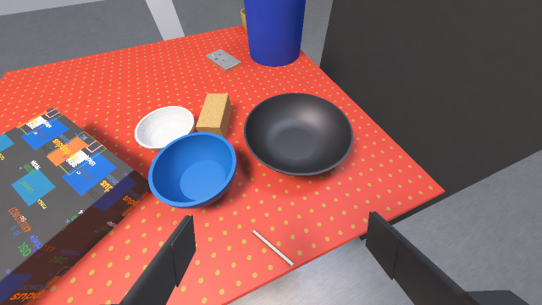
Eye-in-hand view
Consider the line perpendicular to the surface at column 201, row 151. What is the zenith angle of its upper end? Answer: Roughly 57 degrees.
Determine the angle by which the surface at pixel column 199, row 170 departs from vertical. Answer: Roughly 90 degrees.
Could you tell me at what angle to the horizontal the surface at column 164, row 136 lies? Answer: Roughly 1 degree.
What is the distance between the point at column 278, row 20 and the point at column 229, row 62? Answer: Roughly 144 mm.
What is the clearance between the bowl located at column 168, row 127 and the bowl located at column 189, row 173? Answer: Roughly 6 mm.
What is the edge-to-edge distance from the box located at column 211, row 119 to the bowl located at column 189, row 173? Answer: Roughly 19 mm.
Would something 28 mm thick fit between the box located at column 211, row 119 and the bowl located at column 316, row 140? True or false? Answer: True.
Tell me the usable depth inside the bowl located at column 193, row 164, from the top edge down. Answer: Roughly 41 mm.
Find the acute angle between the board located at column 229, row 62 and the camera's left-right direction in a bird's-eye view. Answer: Roughly 47 degrees.
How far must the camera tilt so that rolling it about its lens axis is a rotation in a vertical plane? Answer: Roughly 55 degrees.
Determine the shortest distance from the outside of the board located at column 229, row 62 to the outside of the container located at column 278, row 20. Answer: Roughly 35 mm.
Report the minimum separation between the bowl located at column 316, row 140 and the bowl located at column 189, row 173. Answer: Roughly 19 mm.
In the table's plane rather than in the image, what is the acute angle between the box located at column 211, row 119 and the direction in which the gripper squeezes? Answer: Roughly 86 degrees.
